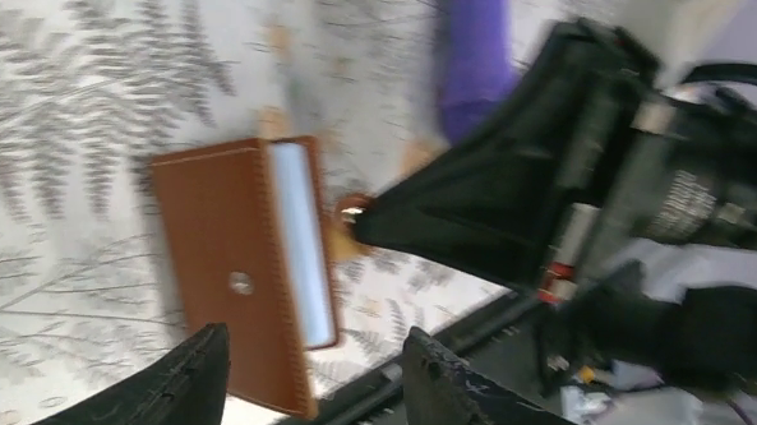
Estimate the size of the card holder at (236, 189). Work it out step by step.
Physical span ≈ 10.7 cm
Edges: (232, 143), (265, 405)
Span in pixels = sqrt((265 - 232)^2 + (405 - 143)^2) = 264 px
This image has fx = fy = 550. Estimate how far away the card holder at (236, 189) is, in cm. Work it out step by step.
Distance from the camera = focal length * physical span / span in pixels = 550 * 10.7 / 264 = 22.3 cm
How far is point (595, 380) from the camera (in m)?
0.52
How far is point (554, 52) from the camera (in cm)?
20.7
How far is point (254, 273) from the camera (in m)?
0.21
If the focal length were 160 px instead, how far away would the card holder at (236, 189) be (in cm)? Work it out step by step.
Distance from the camera = focal length * physical span / span in pixels = 160 * 10.7 / 264 = 6.5 cm
